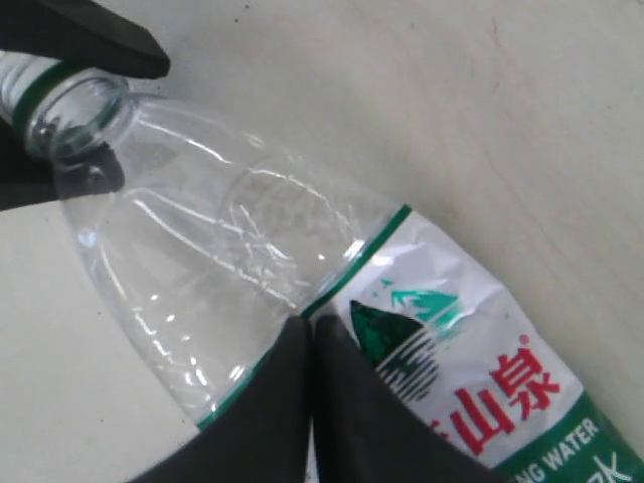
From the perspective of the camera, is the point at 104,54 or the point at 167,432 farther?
the point at 167,432

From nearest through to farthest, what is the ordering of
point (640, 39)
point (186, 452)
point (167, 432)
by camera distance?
1. point (186, 452)
2. point (640, 39)
3. point (167, 432)

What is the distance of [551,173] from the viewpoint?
0.323ft

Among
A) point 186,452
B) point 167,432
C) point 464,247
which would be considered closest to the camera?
point 186,452

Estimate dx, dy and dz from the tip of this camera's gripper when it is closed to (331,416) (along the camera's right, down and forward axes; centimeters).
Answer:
(0.2, -0.1, -4.2)

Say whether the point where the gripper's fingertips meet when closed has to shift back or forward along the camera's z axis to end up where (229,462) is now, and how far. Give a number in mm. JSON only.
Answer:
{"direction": "back", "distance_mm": 58}

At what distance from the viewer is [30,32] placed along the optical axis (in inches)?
4.22

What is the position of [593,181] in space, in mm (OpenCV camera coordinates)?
(52, -7, 96)

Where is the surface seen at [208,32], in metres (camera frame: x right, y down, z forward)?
(-0.027, -0.046, 0.123)

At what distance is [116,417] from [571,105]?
0.561 ft

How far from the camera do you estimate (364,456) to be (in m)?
0.064

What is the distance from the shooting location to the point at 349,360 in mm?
93

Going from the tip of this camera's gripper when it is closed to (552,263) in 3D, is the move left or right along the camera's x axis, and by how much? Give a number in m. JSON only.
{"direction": "right", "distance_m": 0.048}

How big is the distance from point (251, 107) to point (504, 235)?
0.219ft

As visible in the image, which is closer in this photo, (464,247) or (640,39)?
(640,39)

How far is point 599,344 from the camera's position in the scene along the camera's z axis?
10.3 cm

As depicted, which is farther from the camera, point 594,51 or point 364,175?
point 364,175

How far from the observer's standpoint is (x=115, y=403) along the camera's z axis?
0.174 meters

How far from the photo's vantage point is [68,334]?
175 mm

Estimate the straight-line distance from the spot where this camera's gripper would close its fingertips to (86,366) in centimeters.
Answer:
10.1

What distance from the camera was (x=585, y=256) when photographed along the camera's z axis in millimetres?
100

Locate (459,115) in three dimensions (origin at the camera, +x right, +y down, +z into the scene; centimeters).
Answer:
(2.9, -2.2, 10.3)

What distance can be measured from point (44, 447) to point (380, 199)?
179 mm

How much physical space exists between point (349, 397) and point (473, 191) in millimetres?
51

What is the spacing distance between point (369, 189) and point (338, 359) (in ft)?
0.133

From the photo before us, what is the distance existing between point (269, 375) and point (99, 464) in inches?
5.53

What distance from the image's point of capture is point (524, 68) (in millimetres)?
96
